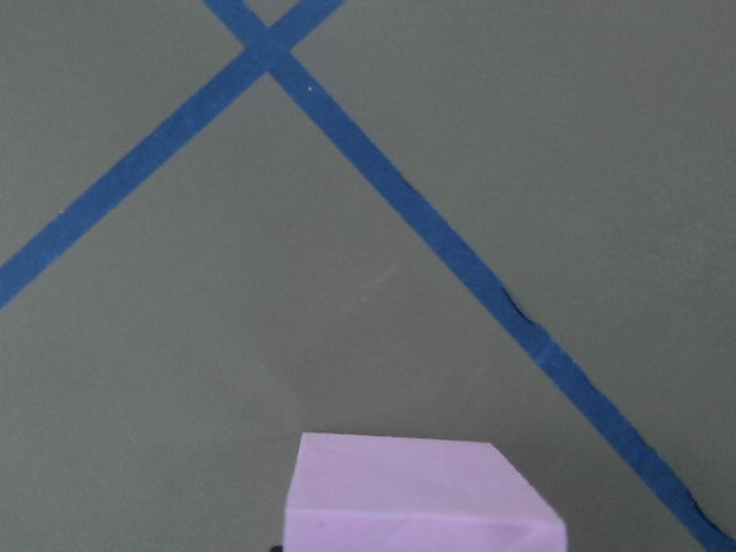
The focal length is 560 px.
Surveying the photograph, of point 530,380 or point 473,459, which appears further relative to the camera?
point 530,380

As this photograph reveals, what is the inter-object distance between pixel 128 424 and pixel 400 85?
147 mm

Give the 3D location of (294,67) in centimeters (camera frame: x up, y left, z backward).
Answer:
(7.1, 4.1, -19.1)

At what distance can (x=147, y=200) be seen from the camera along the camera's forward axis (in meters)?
0.188

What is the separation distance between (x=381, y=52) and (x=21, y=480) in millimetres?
188

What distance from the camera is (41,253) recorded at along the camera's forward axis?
0.186 metres

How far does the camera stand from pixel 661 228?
195mm

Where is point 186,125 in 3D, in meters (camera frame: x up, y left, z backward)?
(0.051, 0.078, -0.189)

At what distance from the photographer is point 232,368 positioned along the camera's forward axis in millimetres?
188

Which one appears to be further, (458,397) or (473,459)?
(458,397)

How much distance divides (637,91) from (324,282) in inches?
5.01

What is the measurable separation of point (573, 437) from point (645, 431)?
25 millimetres

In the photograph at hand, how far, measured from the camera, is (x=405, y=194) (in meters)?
0.191

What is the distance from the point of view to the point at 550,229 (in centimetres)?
19.3

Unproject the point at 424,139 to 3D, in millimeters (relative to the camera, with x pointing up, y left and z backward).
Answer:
(47, -3, -192)

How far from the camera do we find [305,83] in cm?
19.1

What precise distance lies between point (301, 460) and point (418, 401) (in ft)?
0.156

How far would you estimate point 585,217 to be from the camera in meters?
0.194

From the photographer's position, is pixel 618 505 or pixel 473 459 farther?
pixel 618 505

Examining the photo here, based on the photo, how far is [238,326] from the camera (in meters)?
0.189

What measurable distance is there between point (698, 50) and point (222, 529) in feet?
0.764
